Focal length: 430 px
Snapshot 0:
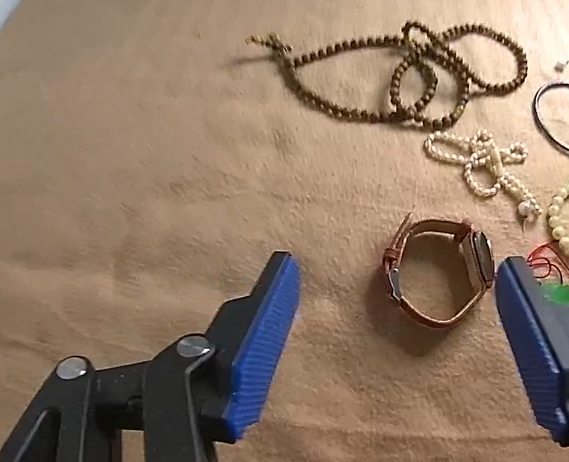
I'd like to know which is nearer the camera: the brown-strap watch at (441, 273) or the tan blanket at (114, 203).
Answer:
brown-strap watch
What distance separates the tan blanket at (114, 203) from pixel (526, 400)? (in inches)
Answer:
10.6
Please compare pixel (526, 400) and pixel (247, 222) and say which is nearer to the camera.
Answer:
pixel (526, 400)
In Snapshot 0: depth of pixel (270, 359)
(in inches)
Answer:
3.8
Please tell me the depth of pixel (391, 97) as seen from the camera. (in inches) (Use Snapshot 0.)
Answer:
10.4
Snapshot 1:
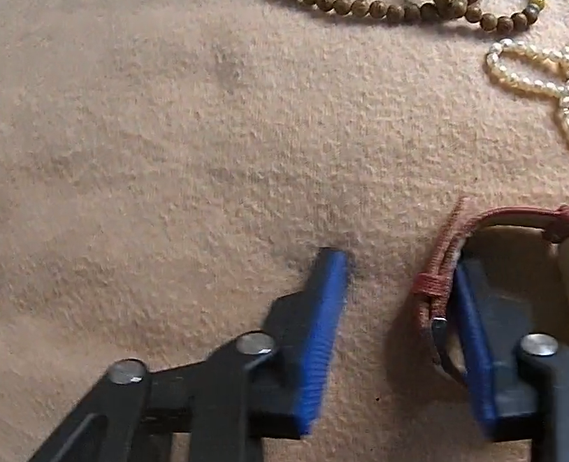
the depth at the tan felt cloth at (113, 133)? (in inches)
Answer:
5.7
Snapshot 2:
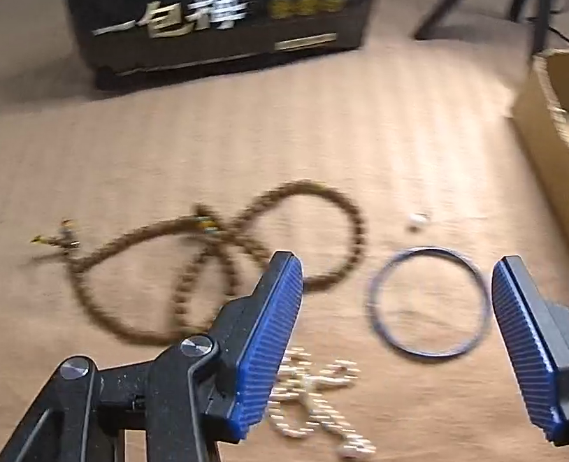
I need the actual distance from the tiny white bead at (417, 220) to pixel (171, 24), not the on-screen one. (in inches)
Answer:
8.7
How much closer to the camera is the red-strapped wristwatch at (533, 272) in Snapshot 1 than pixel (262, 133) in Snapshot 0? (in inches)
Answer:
6.2
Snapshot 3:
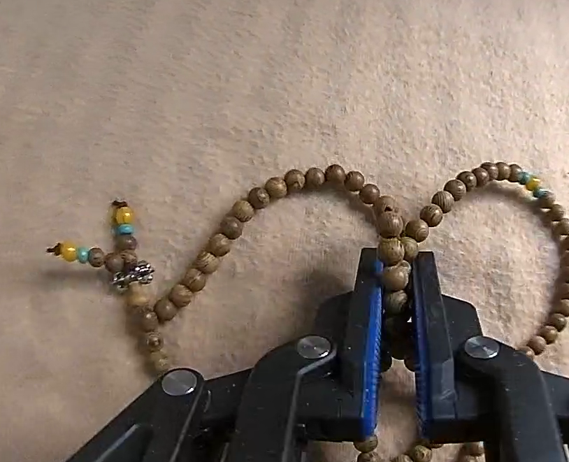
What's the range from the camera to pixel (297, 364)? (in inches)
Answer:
3.2
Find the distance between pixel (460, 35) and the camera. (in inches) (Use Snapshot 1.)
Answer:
5.2
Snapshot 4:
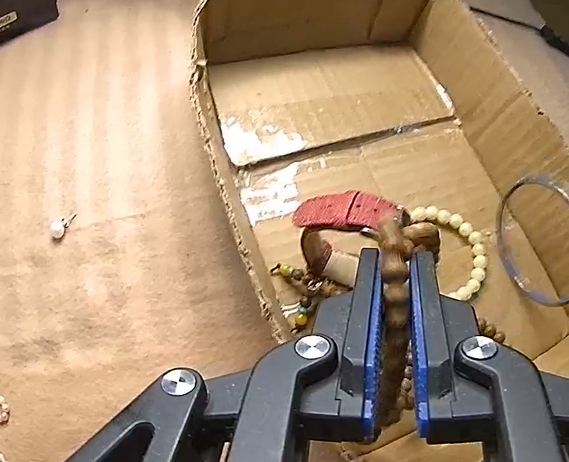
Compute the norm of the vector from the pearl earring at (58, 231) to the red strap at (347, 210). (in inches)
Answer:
6.2
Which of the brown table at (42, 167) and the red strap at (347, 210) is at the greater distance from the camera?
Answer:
brown table
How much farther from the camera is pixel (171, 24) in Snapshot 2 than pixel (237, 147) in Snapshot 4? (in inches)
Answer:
1.6
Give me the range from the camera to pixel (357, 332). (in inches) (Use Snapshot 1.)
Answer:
4.8
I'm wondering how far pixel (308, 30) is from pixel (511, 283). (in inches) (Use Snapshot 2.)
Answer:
10.8
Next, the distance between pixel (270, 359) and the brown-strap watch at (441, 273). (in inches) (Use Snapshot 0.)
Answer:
6.3
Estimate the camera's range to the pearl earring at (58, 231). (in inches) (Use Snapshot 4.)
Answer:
8.4
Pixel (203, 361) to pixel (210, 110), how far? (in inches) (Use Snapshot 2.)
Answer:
10.2
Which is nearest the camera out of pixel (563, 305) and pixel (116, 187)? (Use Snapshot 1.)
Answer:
pixel (563, 305)
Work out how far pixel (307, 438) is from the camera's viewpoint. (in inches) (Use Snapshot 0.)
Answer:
8.1
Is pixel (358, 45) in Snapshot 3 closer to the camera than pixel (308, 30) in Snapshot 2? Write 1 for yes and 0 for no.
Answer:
1
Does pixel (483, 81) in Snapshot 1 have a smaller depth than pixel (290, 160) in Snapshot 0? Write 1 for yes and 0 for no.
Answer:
1
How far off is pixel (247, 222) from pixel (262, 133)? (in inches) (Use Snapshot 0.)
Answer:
2.4
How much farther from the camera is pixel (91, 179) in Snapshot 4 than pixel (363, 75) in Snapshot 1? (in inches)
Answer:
3.8
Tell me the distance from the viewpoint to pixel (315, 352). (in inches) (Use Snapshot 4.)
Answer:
3.3
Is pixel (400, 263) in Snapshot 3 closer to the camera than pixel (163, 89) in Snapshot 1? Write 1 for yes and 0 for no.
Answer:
1
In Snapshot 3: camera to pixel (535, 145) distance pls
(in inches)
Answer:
5.9
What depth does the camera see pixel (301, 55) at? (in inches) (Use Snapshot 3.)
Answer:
6.1
